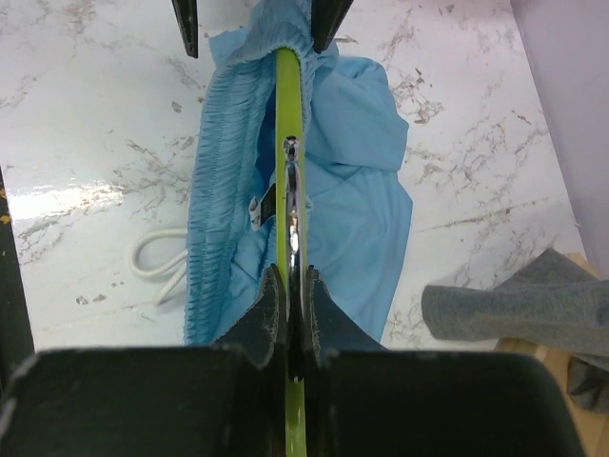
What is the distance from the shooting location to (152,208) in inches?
12.58

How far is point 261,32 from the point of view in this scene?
0.18 meters

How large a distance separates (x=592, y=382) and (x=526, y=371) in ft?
1.97

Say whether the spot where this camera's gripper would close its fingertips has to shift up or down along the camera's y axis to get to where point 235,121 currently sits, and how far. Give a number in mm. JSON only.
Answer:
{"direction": "up", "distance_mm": 90}

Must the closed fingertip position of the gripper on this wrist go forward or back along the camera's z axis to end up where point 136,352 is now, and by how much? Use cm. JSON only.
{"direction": "back", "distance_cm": 11.3}

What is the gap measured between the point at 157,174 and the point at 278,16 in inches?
7.64

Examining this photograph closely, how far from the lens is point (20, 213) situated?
0.28 meters

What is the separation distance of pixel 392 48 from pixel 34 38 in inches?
15.05

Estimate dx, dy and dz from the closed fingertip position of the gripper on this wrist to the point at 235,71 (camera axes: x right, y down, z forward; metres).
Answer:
(-0.036, -0.109, 0.058)

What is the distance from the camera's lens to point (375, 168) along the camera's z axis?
0.38 metres

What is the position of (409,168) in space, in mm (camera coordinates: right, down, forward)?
(129, -74, 448)

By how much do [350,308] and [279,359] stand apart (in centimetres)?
26.8

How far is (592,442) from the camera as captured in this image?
486 millimetres

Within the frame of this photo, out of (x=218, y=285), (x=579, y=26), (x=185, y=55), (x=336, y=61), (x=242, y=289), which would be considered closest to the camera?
(x=218, y=285)

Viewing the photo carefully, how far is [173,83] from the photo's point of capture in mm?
346

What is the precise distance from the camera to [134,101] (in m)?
0.33

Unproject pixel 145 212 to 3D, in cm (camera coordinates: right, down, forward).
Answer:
(-13.5, -1.4, 31.7)

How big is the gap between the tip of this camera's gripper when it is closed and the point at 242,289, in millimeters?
170

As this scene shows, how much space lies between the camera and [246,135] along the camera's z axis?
9.76 inches

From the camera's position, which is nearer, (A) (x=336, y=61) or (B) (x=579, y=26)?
(A) (x=336, y=61)

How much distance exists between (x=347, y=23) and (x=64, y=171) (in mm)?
353

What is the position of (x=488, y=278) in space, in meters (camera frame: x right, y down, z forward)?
(0.238, 0.063, 0.474)

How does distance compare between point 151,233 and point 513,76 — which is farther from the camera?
point 513,76

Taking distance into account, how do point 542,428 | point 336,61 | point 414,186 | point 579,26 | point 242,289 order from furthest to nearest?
point 579,26, point 414,186, point 336,61, point 242,289, point 542,428

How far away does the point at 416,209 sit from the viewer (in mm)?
442

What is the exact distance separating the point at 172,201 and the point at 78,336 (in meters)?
0.13

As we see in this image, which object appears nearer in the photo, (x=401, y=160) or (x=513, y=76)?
(x=401, y=160)
